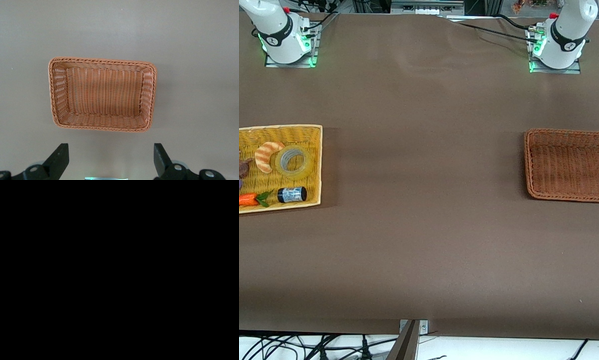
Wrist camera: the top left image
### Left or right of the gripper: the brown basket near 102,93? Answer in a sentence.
From the hand's current position, the brown basket near 102,93 is to the left.

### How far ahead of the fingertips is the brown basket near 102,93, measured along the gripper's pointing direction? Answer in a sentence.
Moving straight along its axis, the tool tip reaches the level of the brown basket near 102,93 after 0.368 m.

